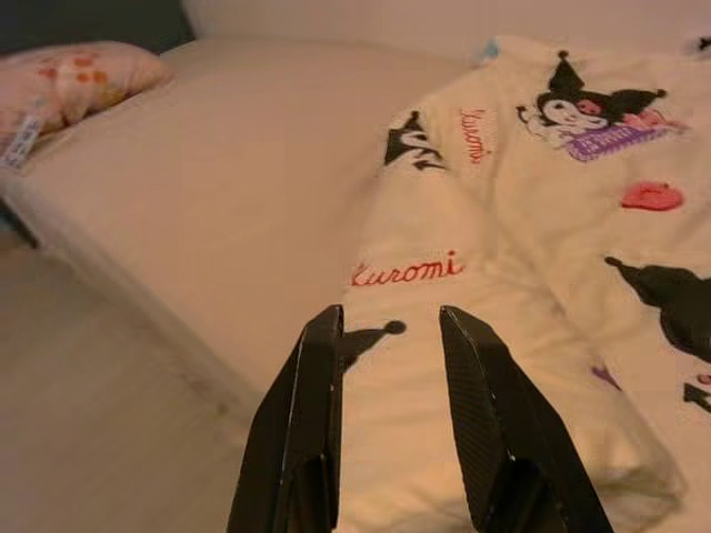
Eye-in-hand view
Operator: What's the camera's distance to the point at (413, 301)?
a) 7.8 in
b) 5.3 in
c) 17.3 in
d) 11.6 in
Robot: c
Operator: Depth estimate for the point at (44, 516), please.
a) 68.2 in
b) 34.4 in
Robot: b
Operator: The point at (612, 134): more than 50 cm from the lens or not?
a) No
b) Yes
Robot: b
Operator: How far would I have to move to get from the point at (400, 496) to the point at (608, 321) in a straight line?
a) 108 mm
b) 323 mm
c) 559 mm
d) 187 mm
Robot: b
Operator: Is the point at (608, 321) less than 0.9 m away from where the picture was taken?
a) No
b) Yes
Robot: b
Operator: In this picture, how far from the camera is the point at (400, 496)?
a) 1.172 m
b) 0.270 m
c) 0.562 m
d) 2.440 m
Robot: b
